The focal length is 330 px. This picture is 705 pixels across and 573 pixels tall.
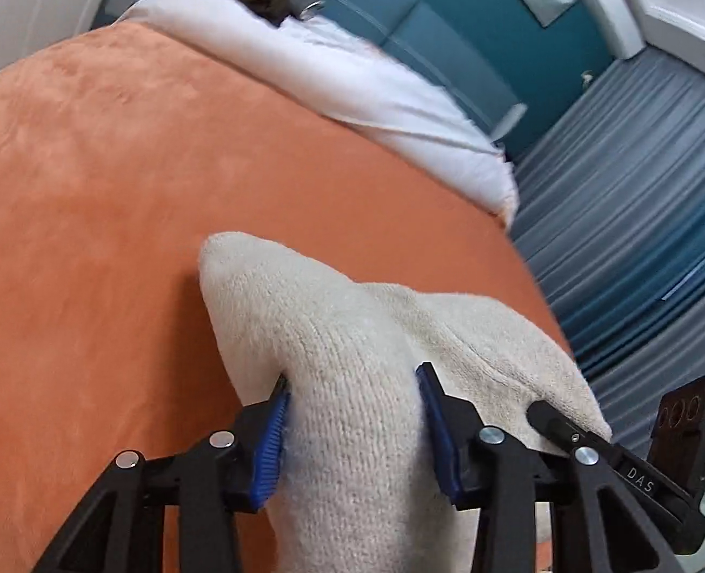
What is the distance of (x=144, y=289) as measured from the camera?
229mm

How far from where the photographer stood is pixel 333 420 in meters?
0.10

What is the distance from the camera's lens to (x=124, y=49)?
1.291 feet

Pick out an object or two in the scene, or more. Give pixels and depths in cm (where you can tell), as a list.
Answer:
- bed [86,180]: 23.3 cm
- cream knit [351,424]

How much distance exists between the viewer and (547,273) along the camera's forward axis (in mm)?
1655

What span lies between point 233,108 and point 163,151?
0.784 feet

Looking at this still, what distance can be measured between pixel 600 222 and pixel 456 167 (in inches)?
40.63

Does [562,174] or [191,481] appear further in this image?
[562,174]

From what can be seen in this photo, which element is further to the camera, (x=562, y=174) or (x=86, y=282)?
(x=562, y=174)

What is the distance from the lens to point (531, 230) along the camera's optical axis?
1.84m

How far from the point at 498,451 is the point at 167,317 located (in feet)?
0.80

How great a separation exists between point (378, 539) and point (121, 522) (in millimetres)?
68

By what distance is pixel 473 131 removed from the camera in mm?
1305

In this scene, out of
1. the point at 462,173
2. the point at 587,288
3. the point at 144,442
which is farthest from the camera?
the point at 587,288

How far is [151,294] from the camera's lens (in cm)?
23.0

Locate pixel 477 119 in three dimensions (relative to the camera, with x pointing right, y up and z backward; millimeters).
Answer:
(765, 1031, -1763)

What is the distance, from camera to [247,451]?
7.8cm

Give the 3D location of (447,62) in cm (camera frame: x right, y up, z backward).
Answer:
(51.1, 121.6, -145.5)
